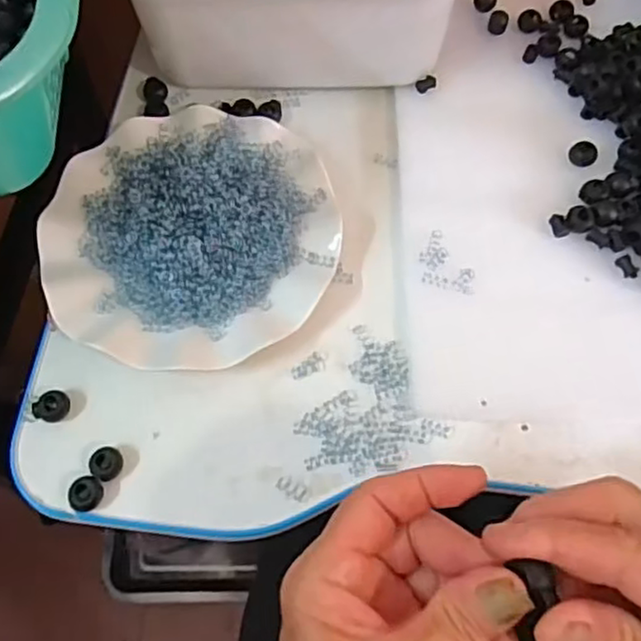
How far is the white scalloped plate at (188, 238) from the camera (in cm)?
41.1
